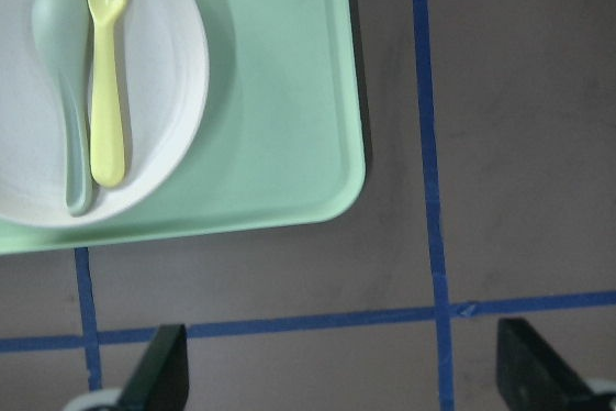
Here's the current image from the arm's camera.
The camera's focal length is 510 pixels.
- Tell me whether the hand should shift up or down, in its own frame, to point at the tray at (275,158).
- It's up.
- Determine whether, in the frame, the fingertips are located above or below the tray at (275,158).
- The fingertips appear below the tray at (275,158) in the frame.
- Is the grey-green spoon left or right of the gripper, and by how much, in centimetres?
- It comes to 16.4 centimetres to the left.
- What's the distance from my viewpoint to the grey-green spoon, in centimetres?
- Somewhere near 32.0 centimetres.
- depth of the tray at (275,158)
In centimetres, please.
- About 34.1 centimetres.
